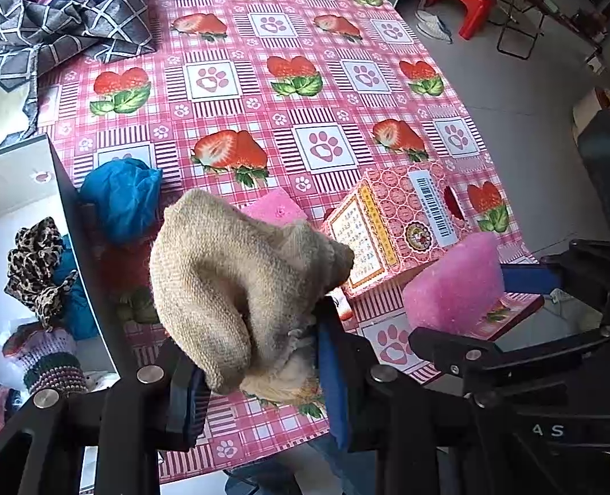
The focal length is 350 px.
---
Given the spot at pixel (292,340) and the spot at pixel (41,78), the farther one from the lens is the spot at pixel (41,78).
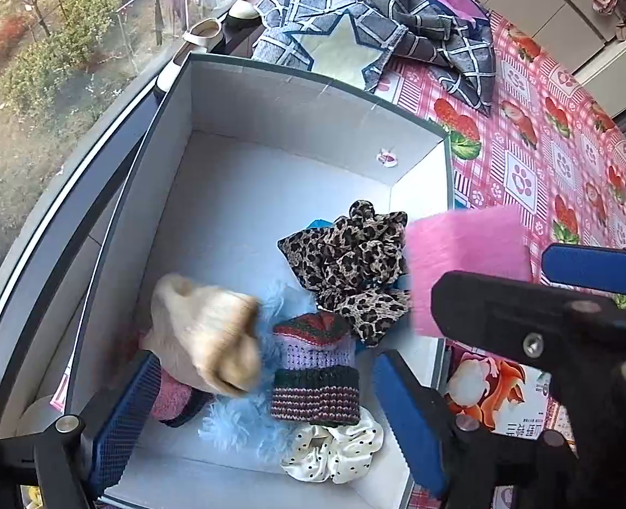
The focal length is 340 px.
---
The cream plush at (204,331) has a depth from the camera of 17.6 cm.
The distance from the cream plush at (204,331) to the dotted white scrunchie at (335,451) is 12.0 cm.
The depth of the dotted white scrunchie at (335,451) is 19.8 cm.
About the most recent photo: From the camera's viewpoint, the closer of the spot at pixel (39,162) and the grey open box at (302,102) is the grey open box at (302,102).
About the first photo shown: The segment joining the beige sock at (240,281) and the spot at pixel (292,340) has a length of 2.4 cm.
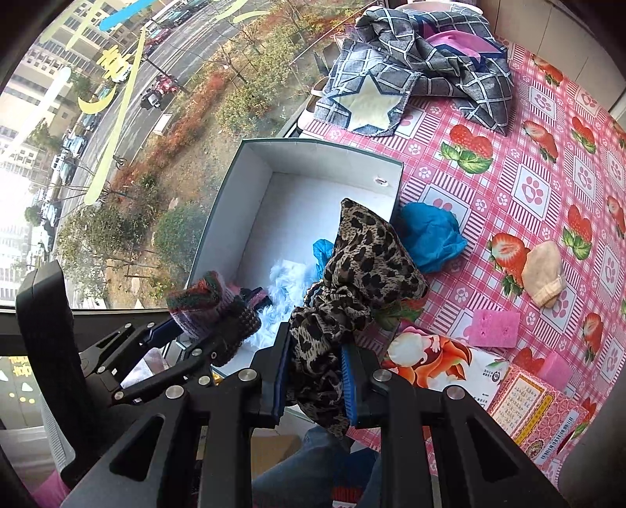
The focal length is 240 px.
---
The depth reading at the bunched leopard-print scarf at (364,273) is 10.9 cm.
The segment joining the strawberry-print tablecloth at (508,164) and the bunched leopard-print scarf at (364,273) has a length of 34.4 cm.
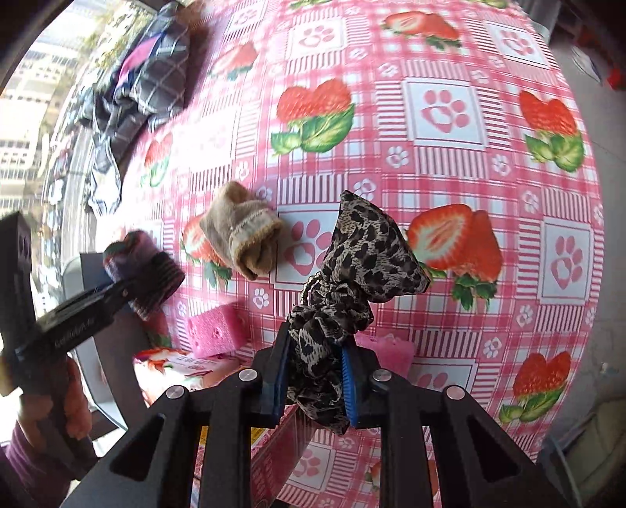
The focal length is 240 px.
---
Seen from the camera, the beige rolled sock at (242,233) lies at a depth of 18.2 cm.
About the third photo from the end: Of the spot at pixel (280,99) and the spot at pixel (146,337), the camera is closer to the spot at pixel (146,337).
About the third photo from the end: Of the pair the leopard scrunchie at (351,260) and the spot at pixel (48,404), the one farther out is the spot at pixel (48,404).
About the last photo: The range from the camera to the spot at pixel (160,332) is 28.7 cm.
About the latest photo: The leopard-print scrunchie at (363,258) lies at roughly 10.2 cm from the camera.
